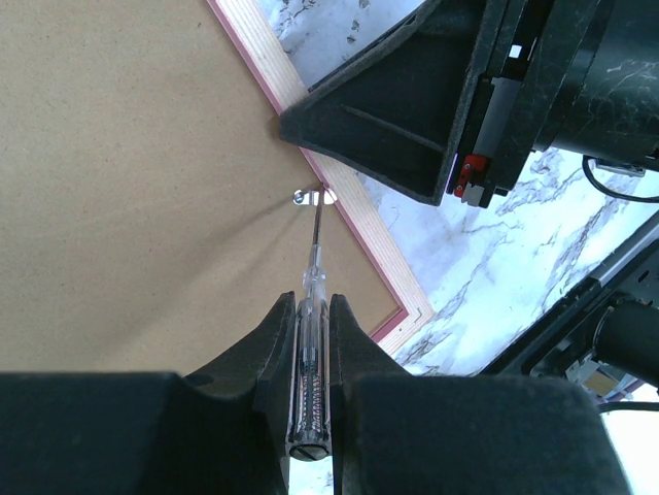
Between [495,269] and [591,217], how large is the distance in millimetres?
109

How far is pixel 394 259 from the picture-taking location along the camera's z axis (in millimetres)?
232

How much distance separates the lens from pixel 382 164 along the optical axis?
0.17 metres

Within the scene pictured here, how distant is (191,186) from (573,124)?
0.15 meters

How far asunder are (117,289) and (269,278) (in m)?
0.07

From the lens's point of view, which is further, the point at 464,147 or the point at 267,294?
the point at 267,294

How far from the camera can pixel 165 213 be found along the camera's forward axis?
0.596 feet

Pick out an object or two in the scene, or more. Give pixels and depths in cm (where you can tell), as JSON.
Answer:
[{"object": "clear-handled screwdriver", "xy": [311, 352]}, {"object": "small metal clip", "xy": [306, 197], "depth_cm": 20.8}]

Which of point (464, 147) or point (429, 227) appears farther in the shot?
point (429, 227)

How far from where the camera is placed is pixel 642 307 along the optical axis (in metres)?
0.35

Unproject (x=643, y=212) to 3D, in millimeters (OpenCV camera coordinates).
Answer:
(283, -36, 365)

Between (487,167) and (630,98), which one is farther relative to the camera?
(487,167)

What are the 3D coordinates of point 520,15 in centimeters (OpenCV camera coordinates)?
(5.2, -6.5, 11.0)

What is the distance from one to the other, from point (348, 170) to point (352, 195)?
0.01 m

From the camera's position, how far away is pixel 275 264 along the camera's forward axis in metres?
0.21

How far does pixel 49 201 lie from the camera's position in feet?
0.53

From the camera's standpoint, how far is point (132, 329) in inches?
7.46

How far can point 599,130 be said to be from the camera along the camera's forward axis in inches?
5.01
